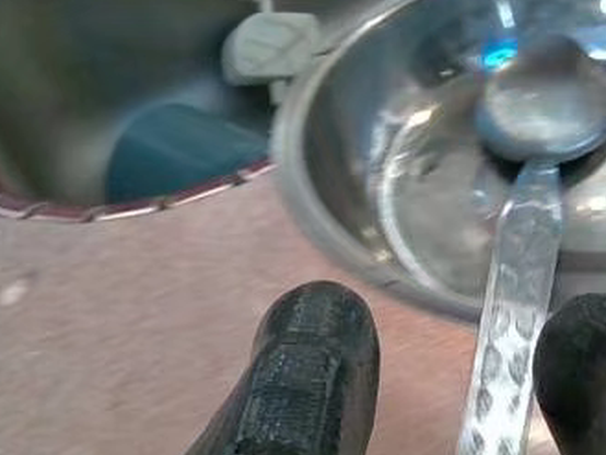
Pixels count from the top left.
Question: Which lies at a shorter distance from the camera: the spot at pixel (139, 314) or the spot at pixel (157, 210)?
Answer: The spot at pixel (139, 314).

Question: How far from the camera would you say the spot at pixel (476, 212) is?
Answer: 181 mm.

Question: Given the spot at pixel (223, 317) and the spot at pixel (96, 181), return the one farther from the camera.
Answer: The spot at pixel (96, 181).

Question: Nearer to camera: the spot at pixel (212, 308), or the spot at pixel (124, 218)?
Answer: The spot at pixel (212, 308).

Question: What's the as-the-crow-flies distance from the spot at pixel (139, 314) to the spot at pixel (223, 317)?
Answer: 23 mm.

